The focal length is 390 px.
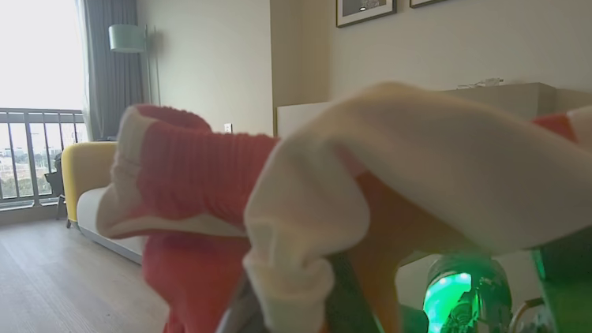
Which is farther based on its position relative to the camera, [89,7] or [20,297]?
[89,7]

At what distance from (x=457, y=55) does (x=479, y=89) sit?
46.9 cm

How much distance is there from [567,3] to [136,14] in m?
3.342

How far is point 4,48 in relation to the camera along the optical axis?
3.120 meters

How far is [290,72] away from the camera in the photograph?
8.238 feet

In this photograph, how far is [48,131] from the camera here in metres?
3.358

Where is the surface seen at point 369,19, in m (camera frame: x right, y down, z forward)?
(0.408, -0.826, 2.217)

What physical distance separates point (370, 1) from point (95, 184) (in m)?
2.109

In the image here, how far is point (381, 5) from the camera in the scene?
2.160m

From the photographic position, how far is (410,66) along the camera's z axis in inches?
81.00

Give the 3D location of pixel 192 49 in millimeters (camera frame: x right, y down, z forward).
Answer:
(-792, -891, 3044)

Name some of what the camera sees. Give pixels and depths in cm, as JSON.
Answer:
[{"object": "floor lamp", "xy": [127, 38], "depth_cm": 332.0}, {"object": "yellow armchair", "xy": [83, 162], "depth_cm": 268.3}]

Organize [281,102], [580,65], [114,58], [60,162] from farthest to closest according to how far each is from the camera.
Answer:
[114,58]
[60,162]
[281,102]
[580,65]

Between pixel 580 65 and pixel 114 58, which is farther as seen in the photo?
pixel 114 58

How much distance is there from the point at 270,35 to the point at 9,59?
223.7 cm

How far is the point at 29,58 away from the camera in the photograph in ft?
10.621

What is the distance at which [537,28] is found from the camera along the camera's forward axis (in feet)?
5.346

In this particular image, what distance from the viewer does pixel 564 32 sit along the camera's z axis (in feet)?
5.114
